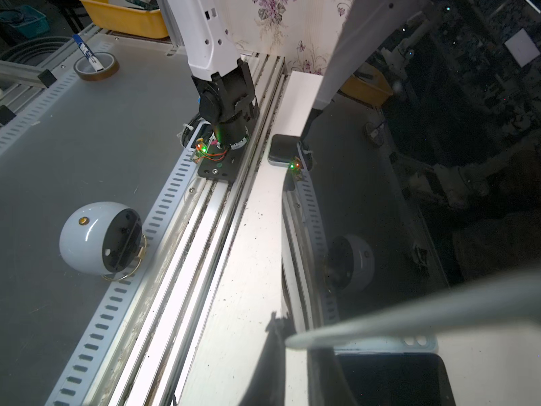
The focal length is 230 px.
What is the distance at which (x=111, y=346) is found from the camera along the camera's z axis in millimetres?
323

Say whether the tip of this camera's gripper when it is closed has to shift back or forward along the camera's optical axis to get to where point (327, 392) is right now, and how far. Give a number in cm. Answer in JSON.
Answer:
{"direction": "back", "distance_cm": 3.6}

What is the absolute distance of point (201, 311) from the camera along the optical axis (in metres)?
0.337

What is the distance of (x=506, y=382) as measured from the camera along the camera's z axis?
266 millimetres

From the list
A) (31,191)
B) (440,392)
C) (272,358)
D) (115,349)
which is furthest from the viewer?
(31,191)

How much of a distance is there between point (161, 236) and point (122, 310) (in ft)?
0.349

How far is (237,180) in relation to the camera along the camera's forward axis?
43.7cm

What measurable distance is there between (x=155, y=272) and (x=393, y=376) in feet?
1.170

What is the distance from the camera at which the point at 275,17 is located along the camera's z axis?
1.861 feet

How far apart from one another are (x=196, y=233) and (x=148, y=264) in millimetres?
79

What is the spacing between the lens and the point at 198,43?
31.1 centimetres

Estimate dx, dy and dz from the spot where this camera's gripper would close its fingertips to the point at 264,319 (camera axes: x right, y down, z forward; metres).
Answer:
(-0.016, 0.103, 0.230)

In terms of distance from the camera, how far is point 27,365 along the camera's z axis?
31.9cm

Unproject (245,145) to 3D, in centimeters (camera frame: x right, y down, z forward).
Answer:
(-4.7, -10.8, 46.9)

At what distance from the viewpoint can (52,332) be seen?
335mm

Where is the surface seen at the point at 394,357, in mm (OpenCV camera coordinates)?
(163, 189, 284)

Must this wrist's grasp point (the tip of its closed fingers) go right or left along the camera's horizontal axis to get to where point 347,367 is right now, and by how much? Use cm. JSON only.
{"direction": "right", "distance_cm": 9.0}

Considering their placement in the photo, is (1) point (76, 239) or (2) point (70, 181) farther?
(2) point (70, 181)

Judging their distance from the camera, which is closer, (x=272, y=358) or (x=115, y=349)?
(x=272, y=358)

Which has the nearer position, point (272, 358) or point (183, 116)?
point (272, 358)

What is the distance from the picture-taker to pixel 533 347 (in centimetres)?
28.1

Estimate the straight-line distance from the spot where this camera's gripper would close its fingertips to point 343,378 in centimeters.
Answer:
3.3

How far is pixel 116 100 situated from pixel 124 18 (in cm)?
26.0

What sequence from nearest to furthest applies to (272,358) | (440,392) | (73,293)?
(272,358), (440,392), (73,293)

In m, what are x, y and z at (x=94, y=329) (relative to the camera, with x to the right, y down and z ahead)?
(-0.232, 0.158, 0.334)

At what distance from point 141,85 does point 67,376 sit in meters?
0.542

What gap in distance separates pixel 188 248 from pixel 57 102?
47.3 centimetres
